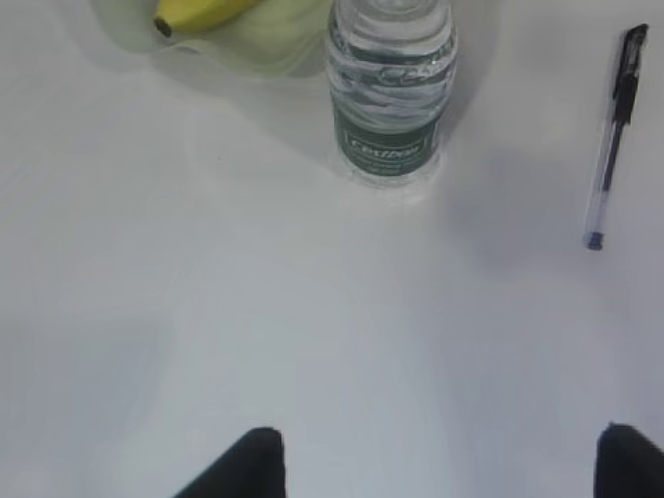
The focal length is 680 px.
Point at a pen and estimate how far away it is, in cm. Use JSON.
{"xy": [632, 40], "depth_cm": 42.8}
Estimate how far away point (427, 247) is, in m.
0.391
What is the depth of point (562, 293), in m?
0.392
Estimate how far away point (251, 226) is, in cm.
38.5
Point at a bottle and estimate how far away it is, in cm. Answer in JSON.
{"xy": [392, 33], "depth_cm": 27.0}
